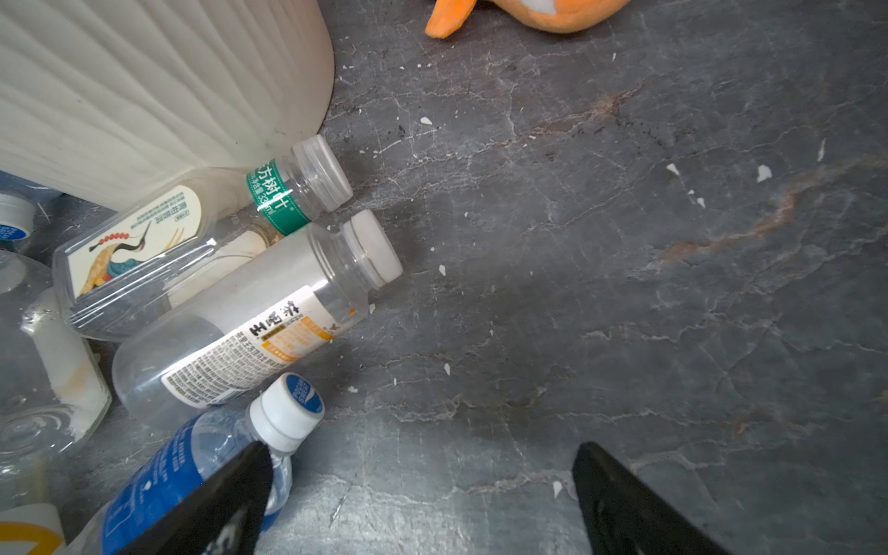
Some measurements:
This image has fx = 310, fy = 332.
Set the gripper width for the white-labelled bottle at pixel (291, 299): how wide is it? Answer in a sentence.

The estimated width of the white-labelled bottle at pixel (291, 299) is 5.3 cm.

So how far is the blue-capped bottle at pixel (285, 413) from the white-labelled bottle at pixel (291, 299)? Answer in a sentence.

The Euclidean distance from the blue-capped bottle at pixel (285, 413) to the white-labelled bottle at pixel (291, 299) measures 5.0 cm.

The white-labelled bottle at pixel (291, 299) length? Answer in a sentence.

In the real world, the longest dimension of the white-labelled bottle at pixel (291, 299) is about 14.8 cm.

